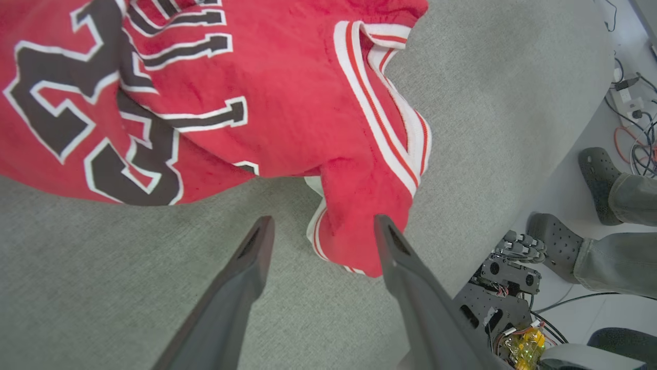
Measured from the camera, the farther of point (x=423, y=191) and point (x=601, y=321) is point (x=601, y=321).
Between point (x=425, y=314) and point (x=529, y=106), the more distant from the lens is point (x=529, y=106).
Looking at point (x=474, y=232) and point (x=251, y=279), the camera sits closer to point (x=251, y=279).
Point (x=491, y=219) appears at a camera distance of 26.2 cm.
Between point (x=251, y=279) and point (x=529, y=106), the distance is 34.9 cm.
Point (x=474, y=232) lies at a distance from point (x=601, y=321) of about 143.7 cm.
